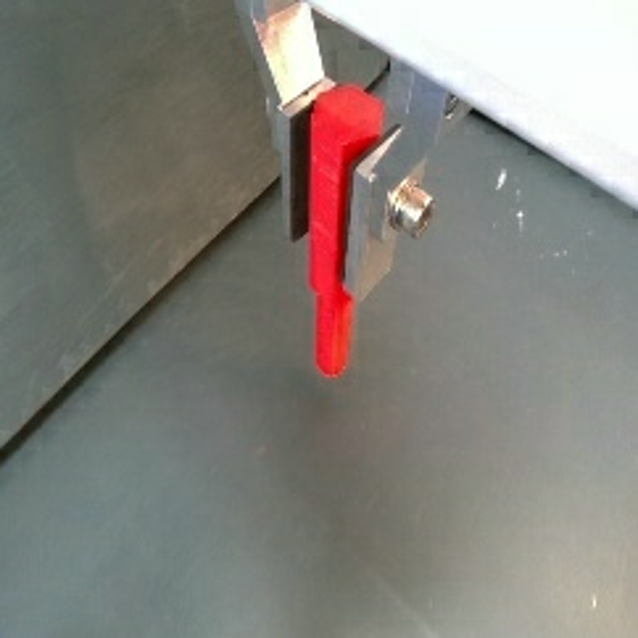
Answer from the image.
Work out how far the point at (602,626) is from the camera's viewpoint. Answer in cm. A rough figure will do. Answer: 16 cm
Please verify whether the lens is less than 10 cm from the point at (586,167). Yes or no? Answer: yes
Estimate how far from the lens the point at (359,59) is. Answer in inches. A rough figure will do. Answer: 13 in
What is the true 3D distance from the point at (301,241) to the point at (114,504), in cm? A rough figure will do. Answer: 15 cm
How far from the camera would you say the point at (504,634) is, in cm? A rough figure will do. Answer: 16 cm
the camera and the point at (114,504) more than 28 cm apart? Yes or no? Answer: no
